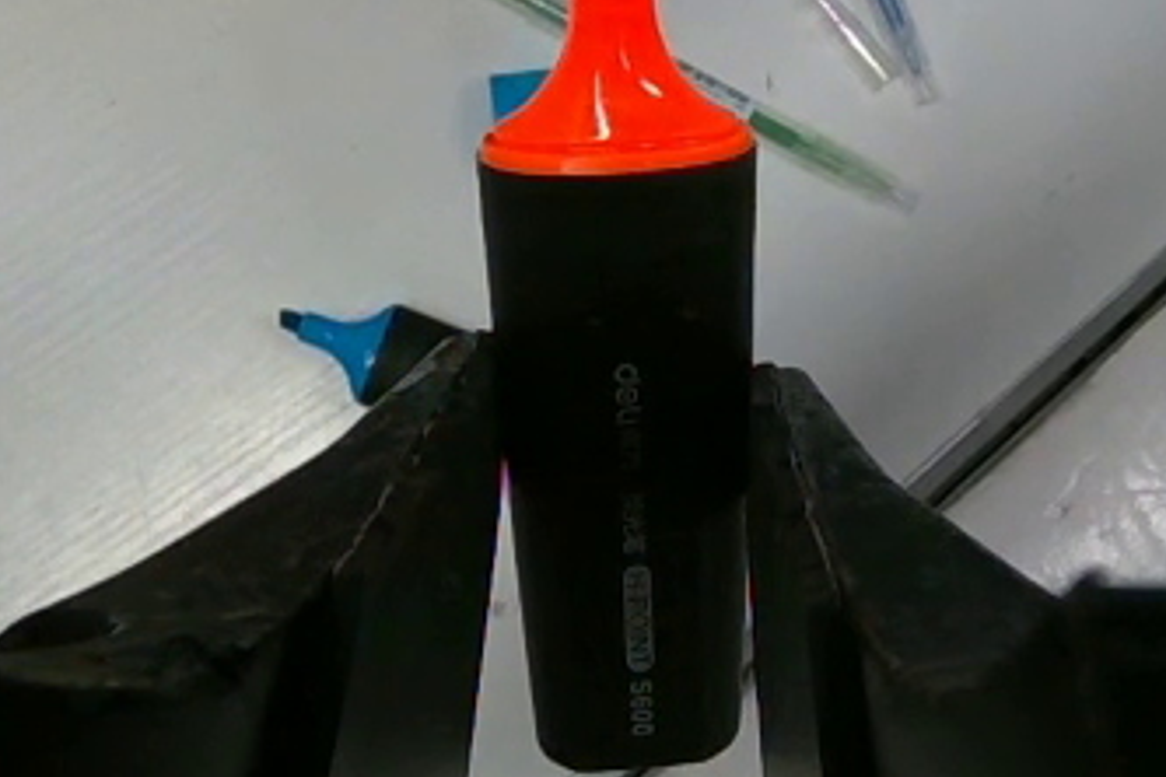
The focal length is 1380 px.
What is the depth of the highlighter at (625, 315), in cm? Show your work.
Real size ~ 2.5 cm
Endpoints: (491, 315), (751, 315)
Size in pixels = 751 - 491 = 260 px
Depth = focal length * real size / size in pixels = 1380 * 2.5 / 260 = 13.3 cm
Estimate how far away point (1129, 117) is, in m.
0.407
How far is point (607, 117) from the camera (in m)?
0.127
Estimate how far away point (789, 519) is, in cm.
9.9
